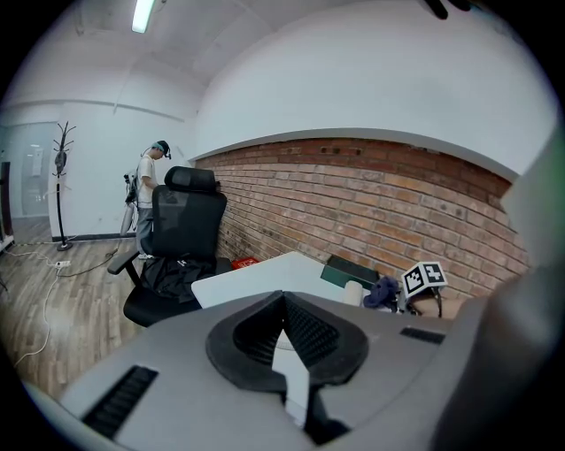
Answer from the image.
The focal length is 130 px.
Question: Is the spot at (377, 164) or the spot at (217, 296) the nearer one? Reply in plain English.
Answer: For the spot at (377, 164) versus the spot at (217, 296), closer to the camera is the spot at (217, 296).

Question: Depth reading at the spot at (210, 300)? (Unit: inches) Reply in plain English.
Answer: The spot at (210, 300) has a depth from the camera of 12.8 inches.

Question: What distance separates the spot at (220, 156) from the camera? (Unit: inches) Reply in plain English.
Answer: The depth of the spot at (220, 156) is 57.6 inches.

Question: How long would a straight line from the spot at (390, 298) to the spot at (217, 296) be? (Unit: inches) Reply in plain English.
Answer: The distance of the spot at (390, 298) from the spot at (217, 296) is about 20.4 inches.

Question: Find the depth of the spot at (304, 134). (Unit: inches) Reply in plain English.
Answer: From the viewpoint of this photo, the spot at (304, 134) is 26.5 inches away.

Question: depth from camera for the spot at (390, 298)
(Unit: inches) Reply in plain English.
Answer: The distance from the camera to the spot at (390, 298) is 12.1 inches.

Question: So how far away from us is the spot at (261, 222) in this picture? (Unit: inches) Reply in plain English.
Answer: The spot at (261, 222) appears at a camera distance of 40.2 inches.

